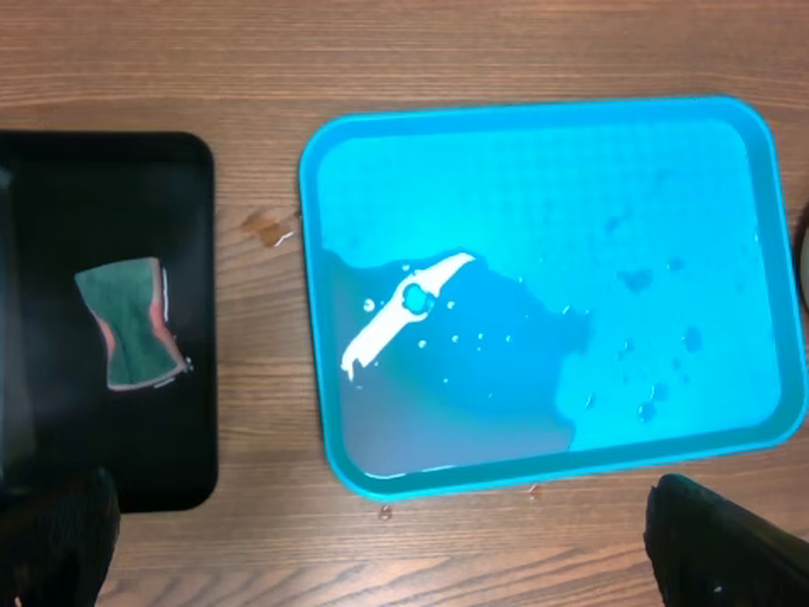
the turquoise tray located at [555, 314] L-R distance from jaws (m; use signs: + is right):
0.144
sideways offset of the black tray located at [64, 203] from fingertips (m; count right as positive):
-0.245
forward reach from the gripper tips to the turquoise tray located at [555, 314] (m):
0.337
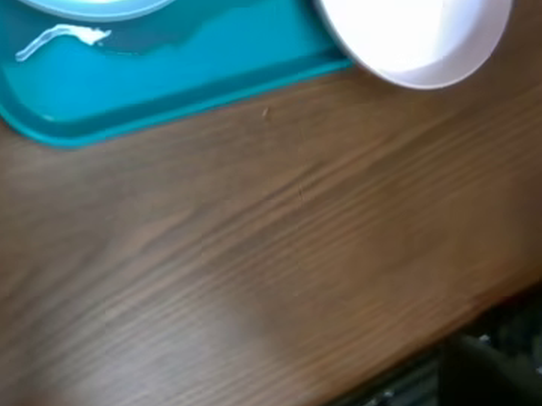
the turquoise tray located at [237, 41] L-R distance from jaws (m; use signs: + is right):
0.024
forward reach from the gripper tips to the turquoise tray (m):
0.285
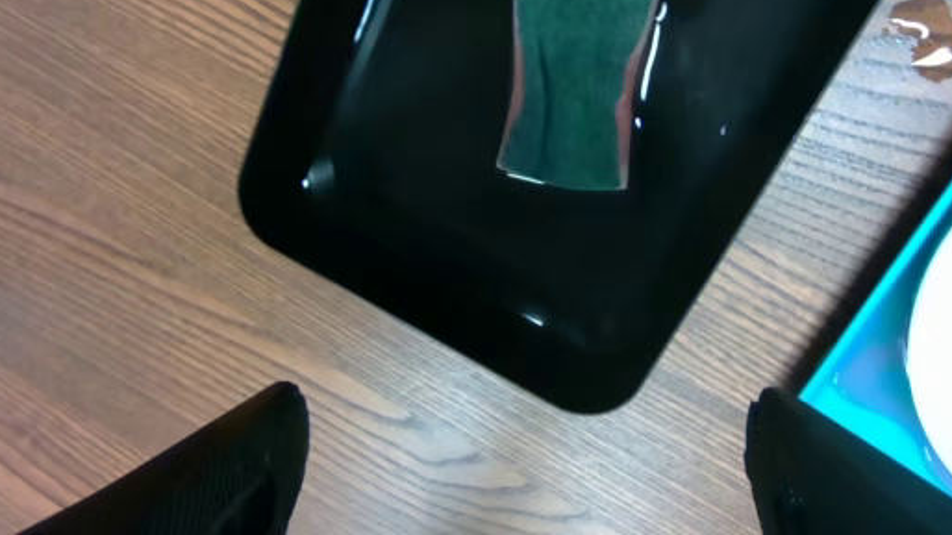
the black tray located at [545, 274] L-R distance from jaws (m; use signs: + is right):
0.008
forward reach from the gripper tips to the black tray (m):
0.163
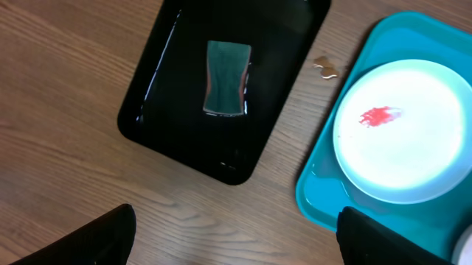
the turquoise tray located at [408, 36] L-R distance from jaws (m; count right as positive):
0.227
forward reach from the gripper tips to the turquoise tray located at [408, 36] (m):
0.267
